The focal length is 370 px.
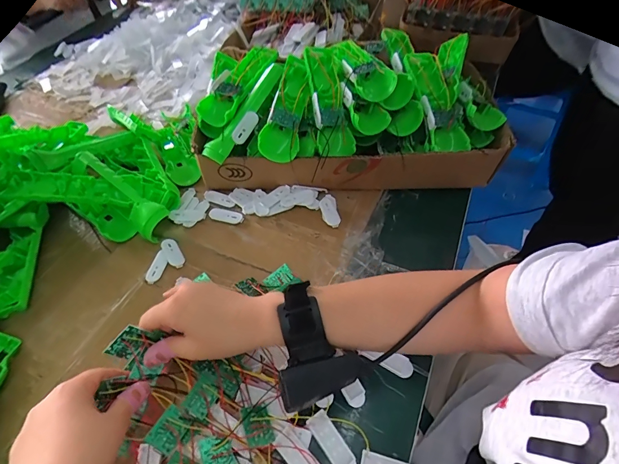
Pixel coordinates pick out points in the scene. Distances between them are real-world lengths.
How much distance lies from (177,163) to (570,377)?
0.549 m

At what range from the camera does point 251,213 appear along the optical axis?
1.640 ft

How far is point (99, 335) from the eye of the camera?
0.411 meters

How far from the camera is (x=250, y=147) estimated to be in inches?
20.03

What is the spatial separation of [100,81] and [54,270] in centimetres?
49.3

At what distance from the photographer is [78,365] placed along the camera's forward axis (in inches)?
15.30

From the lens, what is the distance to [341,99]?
0.495m

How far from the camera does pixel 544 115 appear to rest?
58.73 inches

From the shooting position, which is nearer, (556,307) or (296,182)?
(556,307)

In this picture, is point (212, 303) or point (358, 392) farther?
point (358, 392)

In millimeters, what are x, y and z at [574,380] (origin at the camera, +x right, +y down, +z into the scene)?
(156, 88, 215)

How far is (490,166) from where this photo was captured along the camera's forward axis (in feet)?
1.559

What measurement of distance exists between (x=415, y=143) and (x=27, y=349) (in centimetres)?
55.2

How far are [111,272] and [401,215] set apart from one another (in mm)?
393

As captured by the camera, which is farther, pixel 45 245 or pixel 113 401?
pixel 45 245

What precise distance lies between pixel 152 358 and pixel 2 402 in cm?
18.4

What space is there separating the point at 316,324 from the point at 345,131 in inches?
11.00

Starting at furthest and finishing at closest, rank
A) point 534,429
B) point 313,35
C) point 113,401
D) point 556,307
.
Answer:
point 313,35 > point 113,401 > point 556,307 > point 534,429

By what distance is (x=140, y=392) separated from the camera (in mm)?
320

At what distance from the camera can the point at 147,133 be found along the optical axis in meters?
0.574

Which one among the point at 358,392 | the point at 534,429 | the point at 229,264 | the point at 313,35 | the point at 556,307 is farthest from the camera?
the point at 313,35

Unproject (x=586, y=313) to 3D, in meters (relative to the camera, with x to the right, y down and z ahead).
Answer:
(0.183, 0.054, 0.242)

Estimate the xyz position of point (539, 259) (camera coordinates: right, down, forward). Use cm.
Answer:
(18.3, 2.2, 29.2)
